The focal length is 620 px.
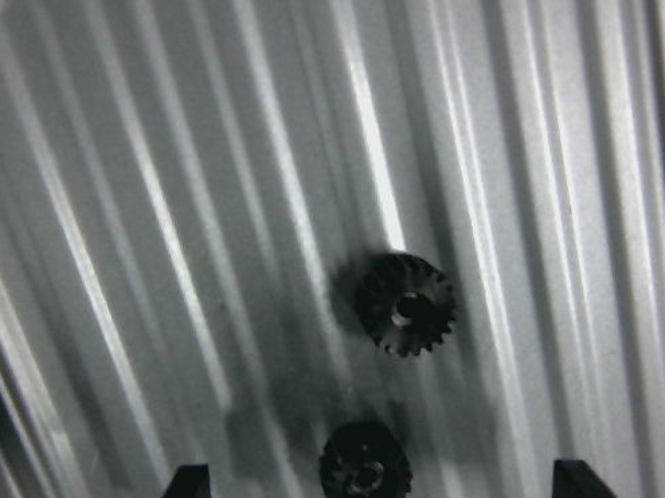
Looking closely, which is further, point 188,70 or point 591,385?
point 591,385

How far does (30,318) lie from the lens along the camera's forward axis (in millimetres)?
146

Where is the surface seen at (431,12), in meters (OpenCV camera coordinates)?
(0.022, -0.052, 0.138)

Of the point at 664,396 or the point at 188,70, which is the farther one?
the point at 664,396

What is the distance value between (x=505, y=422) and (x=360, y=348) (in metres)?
0.04

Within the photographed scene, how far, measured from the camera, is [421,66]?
14.0 cm

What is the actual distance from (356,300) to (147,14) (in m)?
0.08

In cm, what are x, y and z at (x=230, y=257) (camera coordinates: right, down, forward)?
(-2.4, 0.2, 14.6)

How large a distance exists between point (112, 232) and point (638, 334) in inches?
5.24

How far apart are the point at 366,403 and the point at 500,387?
3.5cm

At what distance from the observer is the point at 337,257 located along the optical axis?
14.9 centimetres

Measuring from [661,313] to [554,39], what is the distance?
0.07 m

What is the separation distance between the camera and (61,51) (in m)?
0.13

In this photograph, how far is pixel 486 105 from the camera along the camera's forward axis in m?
0.14

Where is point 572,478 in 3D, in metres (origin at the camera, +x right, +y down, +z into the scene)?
(0.051, 0.048, 0.131)

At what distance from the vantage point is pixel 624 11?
14.1 cm

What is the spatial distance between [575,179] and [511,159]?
17 mm

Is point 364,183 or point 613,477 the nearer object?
point 364,183

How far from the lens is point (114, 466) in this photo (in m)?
0.16

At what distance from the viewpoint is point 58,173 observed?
5.46 inches

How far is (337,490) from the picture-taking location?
153 mm
